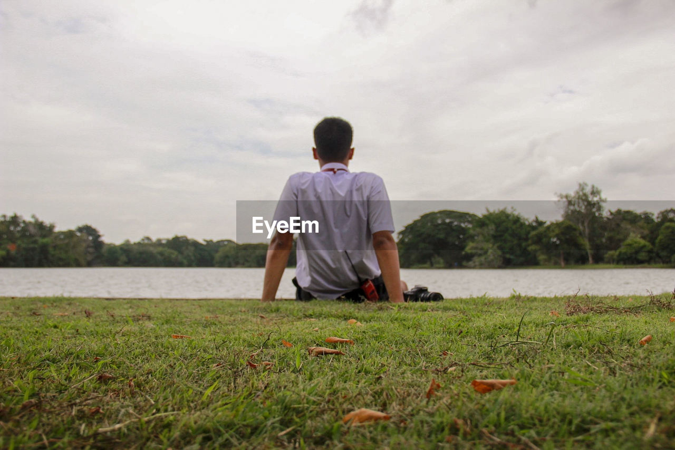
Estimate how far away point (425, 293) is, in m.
3.947
